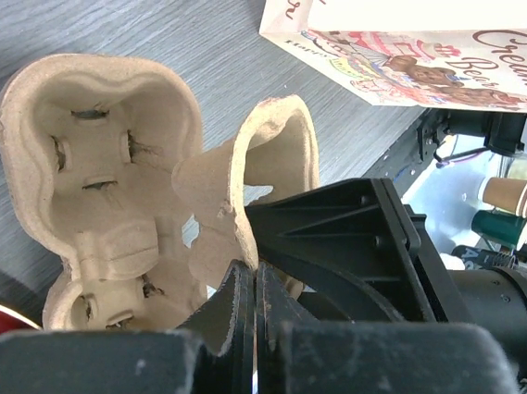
- Left or right: which way must the jaws travel to line up with the brown pulp cup carrier at (x=94, y=129)?
- left
- Would the gripper still be short of the brown pulp cup carrier at (x=94, y=129) after advancing 0.05 m in the direction it points?
- yes
